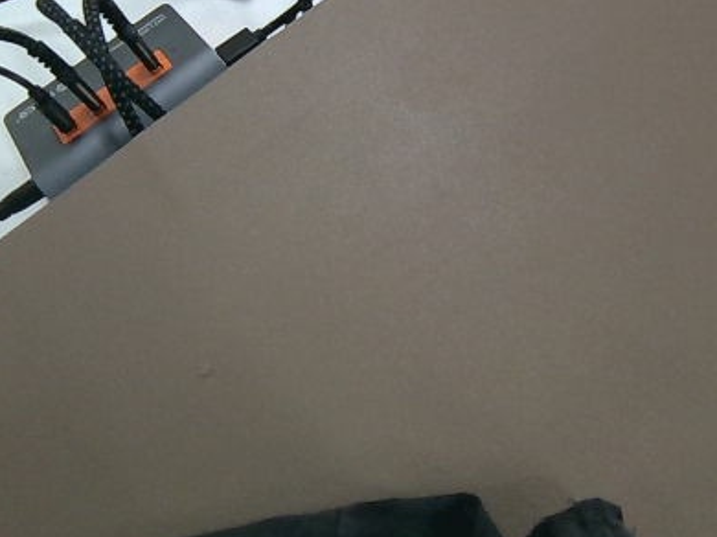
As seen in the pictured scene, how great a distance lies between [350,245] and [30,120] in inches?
7.75

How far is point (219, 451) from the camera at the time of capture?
250mm

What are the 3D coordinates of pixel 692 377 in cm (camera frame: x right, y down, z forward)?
(9.3, 3.1, 23.4)

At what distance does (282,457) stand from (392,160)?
95 millimetres

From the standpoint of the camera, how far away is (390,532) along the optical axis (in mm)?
226

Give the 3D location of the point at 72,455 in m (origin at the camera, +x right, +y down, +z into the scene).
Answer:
(-0.081, 0.053, 0.256)

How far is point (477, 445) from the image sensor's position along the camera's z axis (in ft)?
0.785

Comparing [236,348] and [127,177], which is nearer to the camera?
[236,348]

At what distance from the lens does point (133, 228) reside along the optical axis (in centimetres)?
27.4

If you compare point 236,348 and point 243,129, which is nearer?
point 236,348

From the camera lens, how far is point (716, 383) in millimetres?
232

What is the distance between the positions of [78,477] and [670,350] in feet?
0.564

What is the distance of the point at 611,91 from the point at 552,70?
0.066ft

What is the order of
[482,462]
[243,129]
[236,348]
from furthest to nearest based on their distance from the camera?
1. [243,129]
2. [236,348]
3. [482,462]

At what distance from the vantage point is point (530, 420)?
9.39 inches

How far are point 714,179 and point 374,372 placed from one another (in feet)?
0.386

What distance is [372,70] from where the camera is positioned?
27.9 cm

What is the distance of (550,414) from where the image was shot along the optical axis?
0.238 metres

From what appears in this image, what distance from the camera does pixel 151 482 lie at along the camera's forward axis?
251 millimetres

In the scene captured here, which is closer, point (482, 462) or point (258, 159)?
point (482, 462)

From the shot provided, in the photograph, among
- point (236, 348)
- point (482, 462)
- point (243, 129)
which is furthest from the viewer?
point (243, 129)

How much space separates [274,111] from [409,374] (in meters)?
0.098

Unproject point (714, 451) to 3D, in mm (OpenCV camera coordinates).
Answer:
(96, 49, 228)
